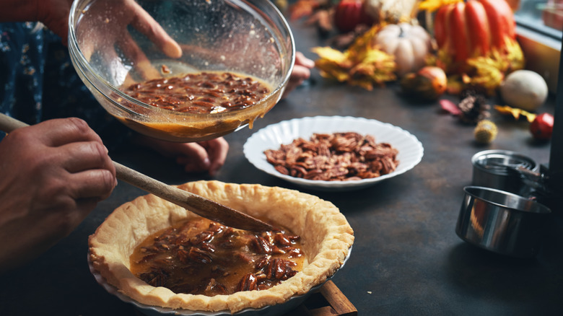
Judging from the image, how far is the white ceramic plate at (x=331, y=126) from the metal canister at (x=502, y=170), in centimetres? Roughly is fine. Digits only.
24
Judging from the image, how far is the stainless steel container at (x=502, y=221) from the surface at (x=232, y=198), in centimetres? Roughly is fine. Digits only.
28
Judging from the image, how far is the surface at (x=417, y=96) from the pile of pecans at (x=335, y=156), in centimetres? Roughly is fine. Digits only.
34
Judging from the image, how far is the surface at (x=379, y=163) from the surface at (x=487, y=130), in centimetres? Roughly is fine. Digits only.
21
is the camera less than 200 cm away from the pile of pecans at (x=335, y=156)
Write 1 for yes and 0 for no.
1
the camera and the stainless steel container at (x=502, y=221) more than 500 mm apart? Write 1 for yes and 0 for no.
1
